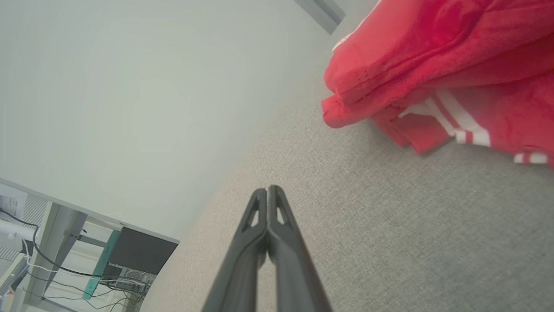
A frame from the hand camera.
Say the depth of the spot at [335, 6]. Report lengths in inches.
Approximately 27 in.

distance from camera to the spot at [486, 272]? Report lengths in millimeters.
That's 118 mm.

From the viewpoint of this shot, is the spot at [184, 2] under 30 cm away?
no

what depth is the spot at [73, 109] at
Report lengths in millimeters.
Looks like 669 mm.

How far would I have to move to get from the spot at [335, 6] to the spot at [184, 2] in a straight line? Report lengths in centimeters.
Just about 40 cm.

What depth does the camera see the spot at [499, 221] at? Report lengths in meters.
Looks like 0.12 m.

